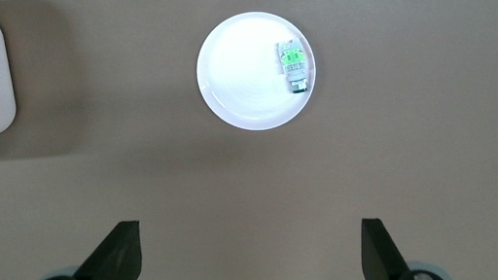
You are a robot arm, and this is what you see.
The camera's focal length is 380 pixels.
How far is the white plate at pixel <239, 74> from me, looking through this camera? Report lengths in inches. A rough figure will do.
24 in

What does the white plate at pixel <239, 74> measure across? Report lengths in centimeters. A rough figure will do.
19 cm

